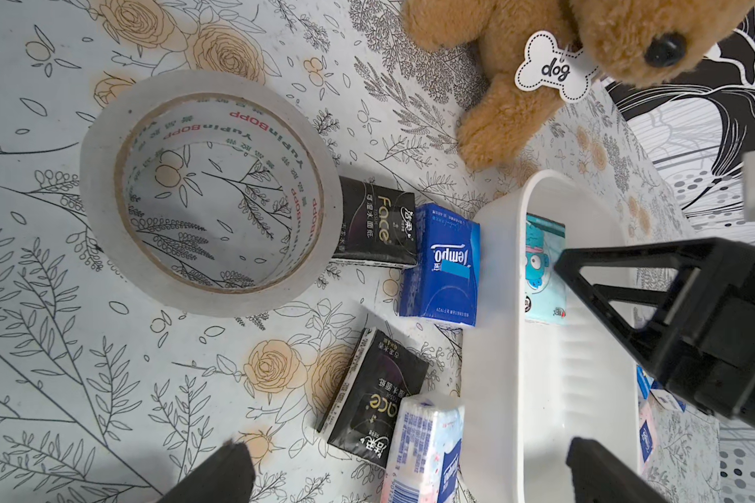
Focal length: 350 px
Question: If a cursor moved straight across the picture from left to right, would it pass the tape roll before the black Face packet near 372,229?
Answer: Yes

Question: If the tape roll were pushed a little toward the left edge of the frame, would it get farther from the centre?
Answer: Yes

